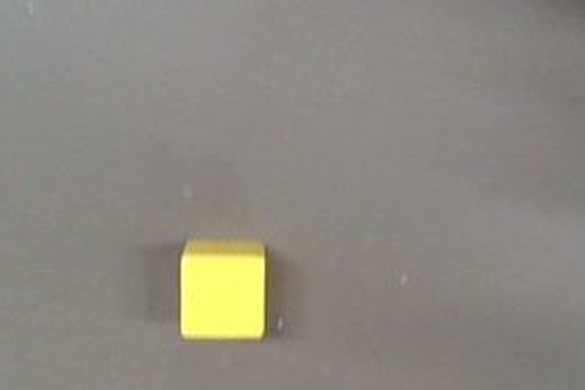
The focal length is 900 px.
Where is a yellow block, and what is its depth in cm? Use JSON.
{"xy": [224, 291], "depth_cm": 54.4}
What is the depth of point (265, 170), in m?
0.58
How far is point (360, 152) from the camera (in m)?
0.58
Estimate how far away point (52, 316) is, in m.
0.58
